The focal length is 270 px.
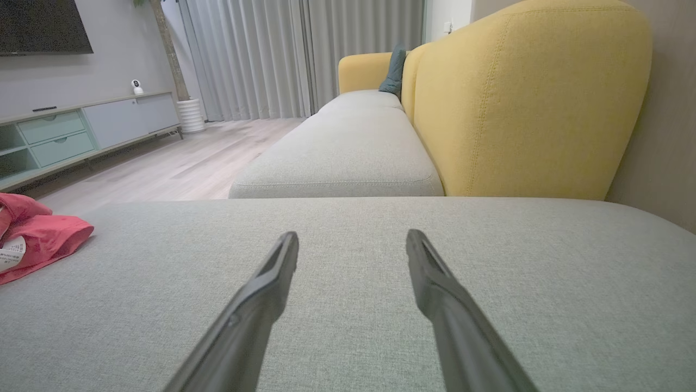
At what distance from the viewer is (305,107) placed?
3.662 metres

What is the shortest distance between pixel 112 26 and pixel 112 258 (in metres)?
3.404

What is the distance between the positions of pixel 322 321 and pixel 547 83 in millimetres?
533

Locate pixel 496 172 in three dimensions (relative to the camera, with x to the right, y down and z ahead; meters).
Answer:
(0.301, -0.093, 0.537)

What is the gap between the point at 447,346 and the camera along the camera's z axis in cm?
7.0

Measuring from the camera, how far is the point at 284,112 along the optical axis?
147.87 inches

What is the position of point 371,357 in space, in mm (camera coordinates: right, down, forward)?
(18, 108, 207)

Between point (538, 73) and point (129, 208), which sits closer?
point (538, 73)

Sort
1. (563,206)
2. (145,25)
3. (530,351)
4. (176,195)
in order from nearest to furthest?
1. (530,351)
2. (563,206)
3. (176,195)
4. (145,25)

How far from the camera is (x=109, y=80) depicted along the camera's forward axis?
241.9 centimetres

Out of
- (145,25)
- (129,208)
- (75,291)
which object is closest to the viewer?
(75,291)

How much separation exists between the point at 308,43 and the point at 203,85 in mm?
1612

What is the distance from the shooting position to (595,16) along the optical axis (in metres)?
0.403

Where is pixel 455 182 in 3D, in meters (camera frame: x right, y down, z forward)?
(0.249, -0.082, 0.620)

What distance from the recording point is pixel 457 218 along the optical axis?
38.0cm

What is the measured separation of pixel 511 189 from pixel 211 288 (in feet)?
1.846

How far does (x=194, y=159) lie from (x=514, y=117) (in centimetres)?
234.0

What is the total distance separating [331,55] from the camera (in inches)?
132.74

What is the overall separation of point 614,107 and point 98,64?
3.508 meters

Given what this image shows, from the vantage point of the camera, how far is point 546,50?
42.9cm

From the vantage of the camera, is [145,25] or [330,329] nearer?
[330,329]

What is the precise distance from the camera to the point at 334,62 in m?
3.408
